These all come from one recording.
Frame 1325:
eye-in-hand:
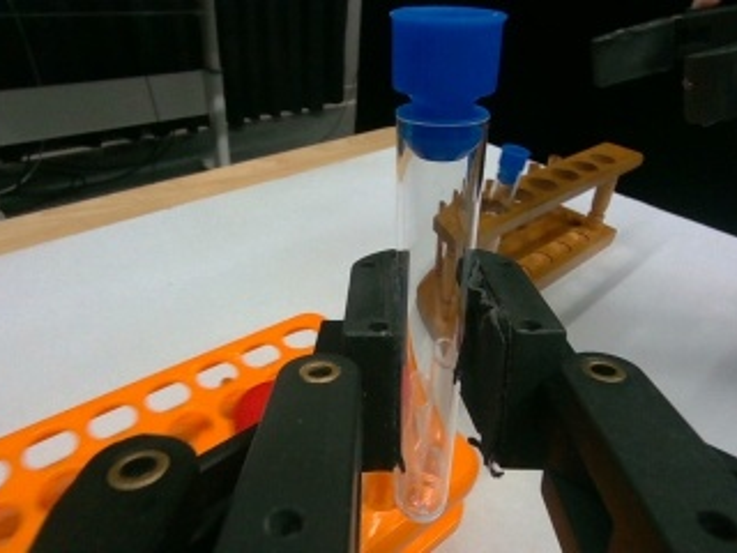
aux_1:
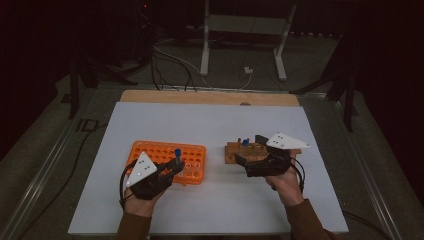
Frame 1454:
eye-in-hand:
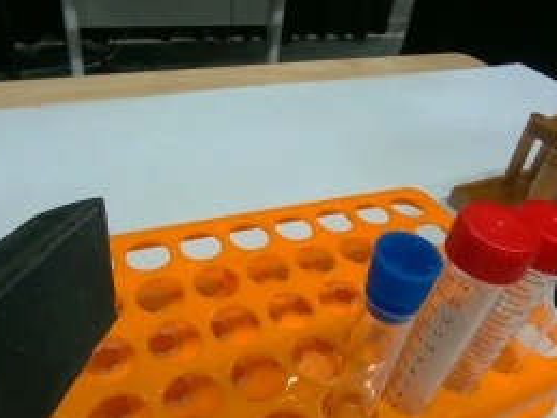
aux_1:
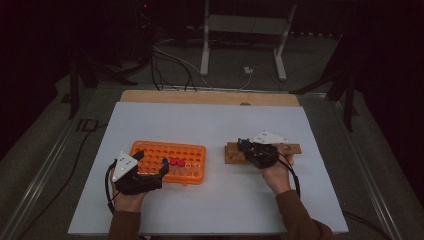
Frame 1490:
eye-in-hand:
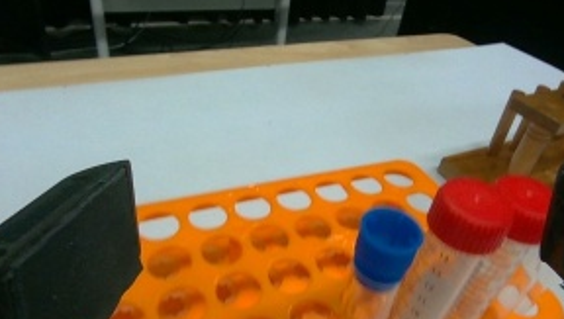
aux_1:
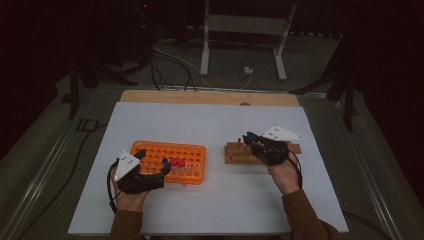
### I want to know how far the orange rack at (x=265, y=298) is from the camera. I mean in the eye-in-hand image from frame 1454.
18.4cm.

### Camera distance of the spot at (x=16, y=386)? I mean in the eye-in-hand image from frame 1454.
6.4cm.

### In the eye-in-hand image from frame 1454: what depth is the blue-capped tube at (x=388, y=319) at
11.3cm.

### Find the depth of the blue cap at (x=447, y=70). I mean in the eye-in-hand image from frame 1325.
6.0cm.

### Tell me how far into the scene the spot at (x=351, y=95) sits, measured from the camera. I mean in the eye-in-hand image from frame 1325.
278.9cm.

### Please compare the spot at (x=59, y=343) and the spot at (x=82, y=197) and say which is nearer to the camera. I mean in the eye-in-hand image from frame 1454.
The spot at (x=59, y=343).

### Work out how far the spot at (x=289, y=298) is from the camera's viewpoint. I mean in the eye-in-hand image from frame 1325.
35.8cm.

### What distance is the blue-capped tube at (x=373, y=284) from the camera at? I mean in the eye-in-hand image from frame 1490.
10.9cm.

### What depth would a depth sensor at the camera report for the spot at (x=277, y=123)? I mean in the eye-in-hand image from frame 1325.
253.1cm.

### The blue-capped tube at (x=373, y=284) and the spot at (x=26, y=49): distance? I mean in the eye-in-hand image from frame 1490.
181.3cm.

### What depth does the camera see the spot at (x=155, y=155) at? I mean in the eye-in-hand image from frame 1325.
208.6cm.

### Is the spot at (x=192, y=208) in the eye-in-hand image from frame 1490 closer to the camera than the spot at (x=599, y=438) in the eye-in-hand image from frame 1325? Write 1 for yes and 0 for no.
0

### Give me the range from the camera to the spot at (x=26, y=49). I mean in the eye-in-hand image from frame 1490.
158.7cm.

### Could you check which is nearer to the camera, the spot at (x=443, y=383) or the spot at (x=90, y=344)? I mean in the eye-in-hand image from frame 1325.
The spot at (x=443, y=383).

